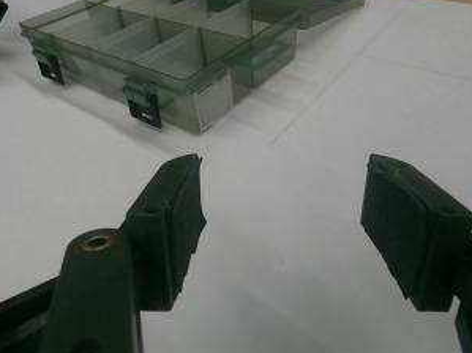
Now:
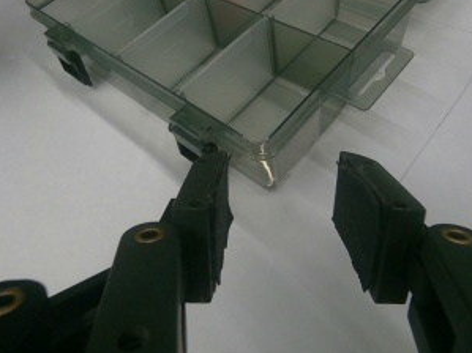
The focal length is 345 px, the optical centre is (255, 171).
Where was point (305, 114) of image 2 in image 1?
[217, 72]
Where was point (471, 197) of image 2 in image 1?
[335, 131]
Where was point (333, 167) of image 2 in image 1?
[244, 121]
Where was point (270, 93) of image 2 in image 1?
hidden
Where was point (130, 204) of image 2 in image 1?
[88, 150]
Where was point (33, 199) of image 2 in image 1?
[7, 153]
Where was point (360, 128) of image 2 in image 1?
[264, 100]
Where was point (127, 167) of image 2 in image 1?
[88, 130]
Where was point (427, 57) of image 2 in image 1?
[312, 63]
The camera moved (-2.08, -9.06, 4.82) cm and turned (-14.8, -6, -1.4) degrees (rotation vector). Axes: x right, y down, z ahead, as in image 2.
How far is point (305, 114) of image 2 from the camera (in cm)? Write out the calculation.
In image 1: (217, 72)
Lens distortion: small
Corrected for the turn = (217, 72) rotated by (14.8, 6, 1.4) degrees = (255, -34)
Disparity in y = -34 − 114 = -148 px
Pixels from centre = -34 − 171 = -205 px
Depth = (focal length × move down − pixels from centre × move ahead) / disparity = (345 × (-9.06) − (-205) × 4.82) / (-148) = (-3125.7 − (-988.1)) / (-148) = -2137.6 / (-148) = 14.4 cm
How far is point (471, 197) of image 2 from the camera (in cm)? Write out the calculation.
In image 1: (335, 131)
Lens distortion: small
Corrected for the turn = (335, 131) rotated by (14.8, 6, 1.4) degrees = (383, 35)
Disparity in y = 35 − 197 = -162 px
Pixels from centre = 35 − 171 = -136 px
Depth = (focal length × move down − pixels from centre × move ahead) / disparity = (345 × (-9.06) − (-136) × 4.82) / (-162) = (-3125.7 − (-655.52)) / (-162) = -2470.18 / (-162) = 15.2 cm
